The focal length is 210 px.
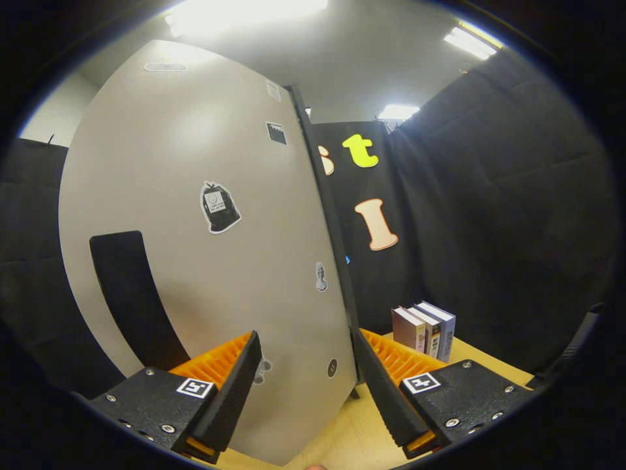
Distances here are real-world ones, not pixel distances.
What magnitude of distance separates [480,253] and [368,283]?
2.041 ft

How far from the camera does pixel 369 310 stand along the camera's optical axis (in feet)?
3.573

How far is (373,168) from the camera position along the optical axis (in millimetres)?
1222

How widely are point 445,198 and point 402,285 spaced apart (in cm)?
59.9

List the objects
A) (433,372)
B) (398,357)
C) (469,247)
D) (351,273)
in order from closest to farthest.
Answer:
(433,372) → (398,357) → (469,247) → (351,273)

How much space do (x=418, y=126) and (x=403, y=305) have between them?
1190mm

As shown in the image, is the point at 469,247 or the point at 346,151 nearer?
the point at 469,247

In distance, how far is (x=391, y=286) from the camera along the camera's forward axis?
43.70 inches

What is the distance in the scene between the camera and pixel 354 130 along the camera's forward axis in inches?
49.98

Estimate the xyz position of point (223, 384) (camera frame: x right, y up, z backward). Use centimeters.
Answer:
(-4.3, -8.2, -7.1)

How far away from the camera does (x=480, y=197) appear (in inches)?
28.19

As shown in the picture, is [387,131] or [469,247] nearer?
[469,247]

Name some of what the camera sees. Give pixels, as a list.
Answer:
- cabinet door [192, 274]
- light wooden tabletop [341, 438]
- wooden table [479, 362]
- dark curved handle strip [129, 299]

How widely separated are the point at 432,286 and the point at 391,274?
10.03 inches

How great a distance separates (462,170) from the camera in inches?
30.74

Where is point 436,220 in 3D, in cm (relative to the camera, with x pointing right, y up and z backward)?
(65.8, 9.6, -100.4)

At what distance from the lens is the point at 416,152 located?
104.9cm

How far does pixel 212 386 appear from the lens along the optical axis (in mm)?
61
